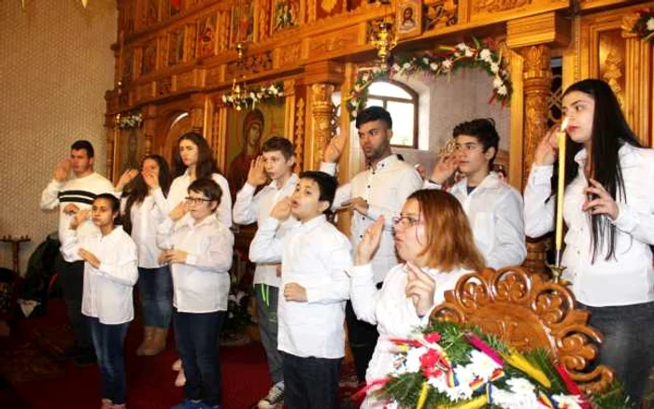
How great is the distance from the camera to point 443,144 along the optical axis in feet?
27.9

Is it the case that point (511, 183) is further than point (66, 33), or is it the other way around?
point (66, 33)

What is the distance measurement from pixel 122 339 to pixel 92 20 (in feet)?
28.3

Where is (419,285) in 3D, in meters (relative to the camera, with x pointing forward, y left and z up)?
(2.07, -0.31, -0.27)

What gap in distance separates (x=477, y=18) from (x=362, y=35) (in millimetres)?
1317

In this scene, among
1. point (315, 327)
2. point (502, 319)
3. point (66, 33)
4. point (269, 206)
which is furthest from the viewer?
point (66, 33)

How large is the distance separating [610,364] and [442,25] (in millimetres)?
3468

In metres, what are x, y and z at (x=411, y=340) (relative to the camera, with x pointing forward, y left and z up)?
(1.69, -0.23, -0.37)

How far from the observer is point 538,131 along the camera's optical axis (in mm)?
4449

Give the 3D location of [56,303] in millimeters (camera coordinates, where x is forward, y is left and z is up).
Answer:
(8812, 3854, -1405)

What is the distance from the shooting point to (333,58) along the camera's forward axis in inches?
242

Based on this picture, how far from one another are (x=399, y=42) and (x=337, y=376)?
10.5 feet

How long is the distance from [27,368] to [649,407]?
197 inches

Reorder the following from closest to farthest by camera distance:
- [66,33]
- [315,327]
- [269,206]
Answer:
[315,327]
[269,206]
[66,33]

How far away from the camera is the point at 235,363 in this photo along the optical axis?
571 cm

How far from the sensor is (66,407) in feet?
14.9

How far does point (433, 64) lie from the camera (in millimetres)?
5477

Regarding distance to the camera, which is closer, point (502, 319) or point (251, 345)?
point (502, 319)

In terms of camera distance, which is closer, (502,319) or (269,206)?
(502,319)

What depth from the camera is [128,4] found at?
36.1 feet

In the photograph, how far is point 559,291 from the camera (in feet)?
5.57

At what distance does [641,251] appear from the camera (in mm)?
2434

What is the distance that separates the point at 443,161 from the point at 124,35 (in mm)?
8762
